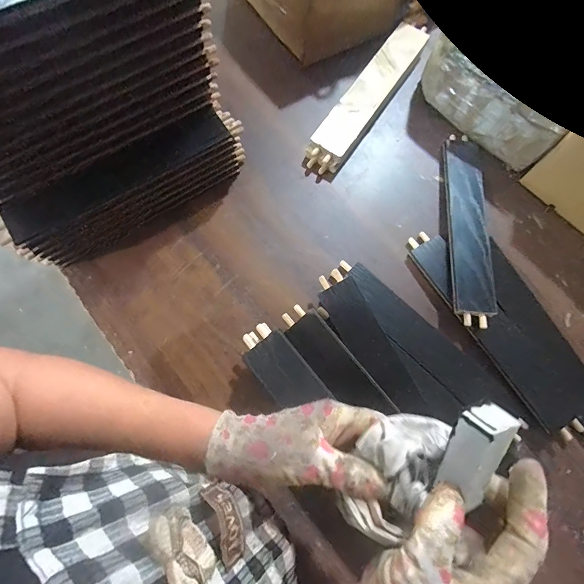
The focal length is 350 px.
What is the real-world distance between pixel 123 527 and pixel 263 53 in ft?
2.149

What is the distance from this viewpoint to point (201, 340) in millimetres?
463

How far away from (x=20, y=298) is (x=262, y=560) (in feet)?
4.998

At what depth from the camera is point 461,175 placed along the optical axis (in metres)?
0.519

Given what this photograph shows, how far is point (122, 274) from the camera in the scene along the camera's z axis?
0.483 metres

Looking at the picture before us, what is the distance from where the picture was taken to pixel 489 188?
0.533 m

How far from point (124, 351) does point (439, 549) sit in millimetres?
401

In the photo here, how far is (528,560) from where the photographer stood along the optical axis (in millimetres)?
197

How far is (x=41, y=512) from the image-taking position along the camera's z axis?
0.560 ft

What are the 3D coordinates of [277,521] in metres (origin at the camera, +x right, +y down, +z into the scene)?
(-0.012, 0.185, 0.282)

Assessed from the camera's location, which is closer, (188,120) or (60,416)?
(60,416)

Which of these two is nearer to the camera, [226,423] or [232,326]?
[226,423]

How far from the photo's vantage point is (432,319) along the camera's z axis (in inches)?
18.92

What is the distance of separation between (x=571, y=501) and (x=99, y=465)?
526 millimetres

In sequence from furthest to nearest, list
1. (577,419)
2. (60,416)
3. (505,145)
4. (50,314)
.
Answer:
(50,314)
(505,145)
(577,419)
(60,416)

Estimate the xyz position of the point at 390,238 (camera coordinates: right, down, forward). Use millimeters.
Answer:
(143, -78, 507)

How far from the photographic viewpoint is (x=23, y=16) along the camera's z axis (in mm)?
276

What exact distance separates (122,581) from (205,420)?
0.121 meters

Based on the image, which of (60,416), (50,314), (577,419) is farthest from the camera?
(50,314)

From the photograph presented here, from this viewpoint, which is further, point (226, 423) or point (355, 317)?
point (355, 317)

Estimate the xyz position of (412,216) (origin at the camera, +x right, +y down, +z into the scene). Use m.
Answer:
(0.179, -0.111, 0.516)

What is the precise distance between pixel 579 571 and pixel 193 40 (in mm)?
738

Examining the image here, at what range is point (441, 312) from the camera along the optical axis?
18.98 inches
